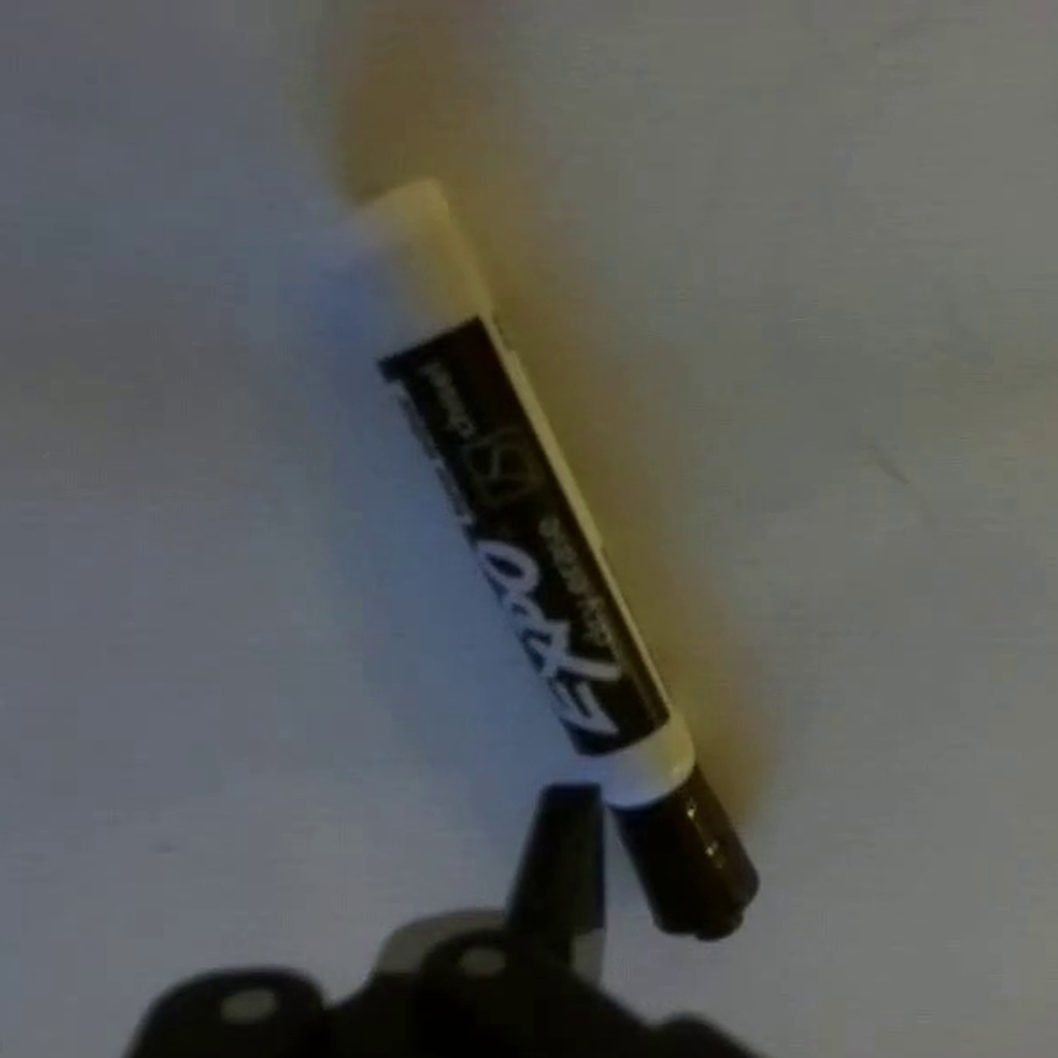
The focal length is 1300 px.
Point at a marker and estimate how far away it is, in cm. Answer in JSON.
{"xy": [447, 358], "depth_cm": 17.2}
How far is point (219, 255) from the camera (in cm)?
18.3
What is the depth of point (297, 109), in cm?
17.8
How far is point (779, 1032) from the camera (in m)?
0.229
